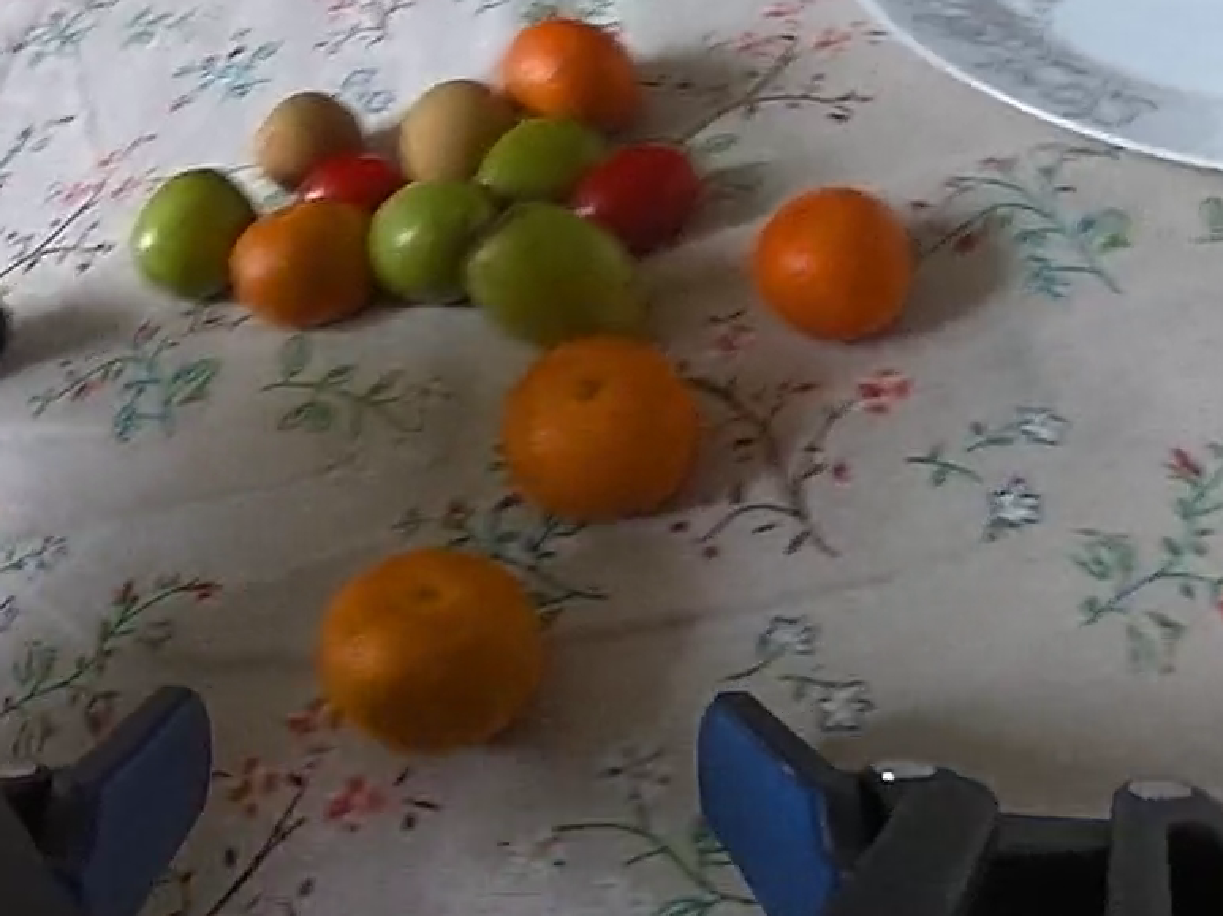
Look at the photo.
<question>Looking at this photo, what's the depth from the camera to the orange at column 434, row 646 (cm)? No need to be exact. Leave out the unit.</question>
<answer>18</answer>
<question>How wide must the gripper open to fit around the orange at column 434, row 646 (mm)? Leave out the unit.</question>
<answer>35</answer>
